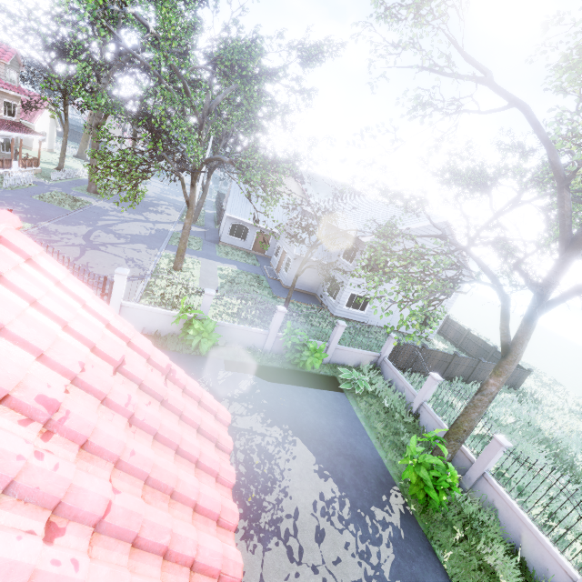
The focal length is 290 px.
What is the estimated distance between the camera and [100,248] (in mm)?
18266

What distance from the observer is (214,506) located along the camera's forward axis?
3607 millimetres

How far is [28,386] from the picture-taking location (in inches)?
98.1

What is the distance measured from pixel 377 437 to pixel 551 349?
166 feet

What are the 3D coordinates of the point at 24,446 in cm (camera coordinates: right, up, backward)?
(-201, -117, -219)

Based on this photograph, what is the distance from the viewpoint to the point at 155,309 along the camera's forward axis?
11883 millimetres

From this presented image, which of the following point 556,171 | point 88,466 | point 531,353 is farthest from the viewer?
point 531,353

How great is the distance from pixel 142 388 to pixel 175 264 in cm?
1649

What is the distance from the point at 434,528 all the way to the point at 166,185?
59.5m

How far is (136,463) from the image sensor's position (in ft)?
9.86

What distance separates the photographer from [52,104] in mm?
29703

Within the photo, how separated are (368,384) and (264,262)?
17.7 metres

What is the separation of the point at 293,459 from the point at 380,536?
3.01 m

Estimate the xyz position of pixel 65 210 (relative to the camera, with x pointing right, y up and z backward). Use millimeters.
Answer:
(-17242, 6141, -22203)

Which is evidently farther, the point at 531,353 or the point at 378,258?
the point at 531,353

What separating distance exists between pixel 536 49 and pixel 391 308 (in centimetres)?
1655

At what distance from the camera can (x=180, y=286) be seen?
17.1 metres

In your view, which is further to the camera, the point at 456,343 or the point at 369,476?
the point at 456,343

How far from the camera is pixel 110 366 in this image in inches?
140

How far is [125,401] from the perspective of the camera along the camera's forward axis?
11.0 ft

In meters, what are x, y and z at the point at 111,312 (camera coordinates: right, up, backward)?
(-2.53, -0.30, -4.10)

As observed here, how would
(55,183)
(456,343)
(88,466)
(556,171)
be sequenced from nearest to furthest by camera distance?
(88,466), (556,171), (456,343), (55,183)
